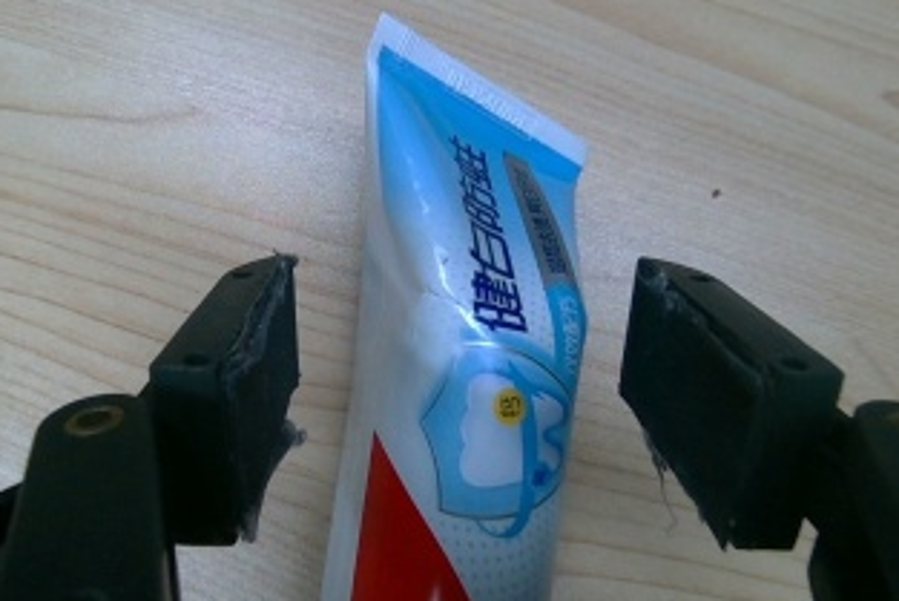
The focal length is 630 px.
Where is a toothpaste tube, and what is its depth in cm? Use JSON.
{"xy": [469, 369], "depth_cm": 9.7}
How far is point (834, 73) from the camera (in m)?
0.15
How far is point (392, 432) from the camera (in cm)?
9.9
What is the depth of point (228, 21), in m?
0.14
